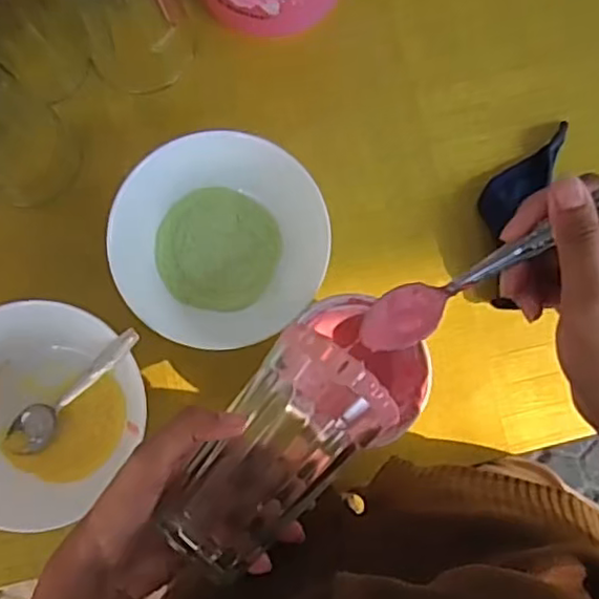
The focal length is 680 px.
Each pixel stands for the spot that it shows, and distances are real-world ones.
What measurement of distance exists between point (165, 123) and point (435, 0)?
0.232 m

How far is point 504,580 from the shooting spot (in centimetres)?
27.4

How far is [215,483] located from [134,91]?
318mm

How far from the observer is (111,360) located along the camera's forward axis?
441 millimetres

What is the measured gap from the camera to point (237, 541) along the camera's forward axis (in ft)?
1.136

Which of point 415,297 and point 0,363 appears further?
point 0,363

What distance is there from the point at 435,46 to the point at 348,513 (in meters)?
0.357

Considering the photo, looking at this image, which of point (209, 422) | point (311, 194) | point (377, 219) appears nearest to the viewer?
point (209, 422)

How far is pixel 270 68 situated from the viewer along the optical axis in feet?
1.766

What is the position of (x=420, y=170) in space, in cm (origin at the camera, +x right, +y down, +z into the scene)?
(9.0, -9.6, 50.8)

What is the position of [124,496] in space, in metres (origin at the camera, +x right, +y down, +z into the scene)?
(-0.086, 0.097, 0.333)

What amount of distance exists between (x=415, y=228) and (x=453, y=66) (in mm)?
131

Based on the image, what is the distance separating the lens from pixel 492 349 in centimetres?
49.0

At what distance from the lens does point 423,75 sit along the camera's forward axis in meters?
0.525

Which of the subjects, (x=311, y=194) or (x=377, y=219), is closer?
(x=311, y=194)

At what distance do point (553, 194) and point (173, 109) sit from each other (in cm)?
33.2

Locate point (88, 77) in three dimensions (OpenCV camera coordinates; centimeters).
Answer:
(-16.2, -17.0, 52.6)

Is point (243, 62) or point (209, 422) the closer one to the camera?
point (209, 422)

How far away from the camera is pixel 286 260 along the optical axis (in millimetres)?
491

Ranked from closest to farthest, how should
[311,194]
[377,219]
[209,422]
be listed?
[209,422] < [311,194] < [377,219]

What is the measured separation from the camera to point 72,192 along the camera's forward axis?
51.3 cm

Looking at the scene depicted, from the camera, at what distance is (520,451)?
1.586 feet

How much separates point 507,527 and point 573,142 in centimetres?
30.2
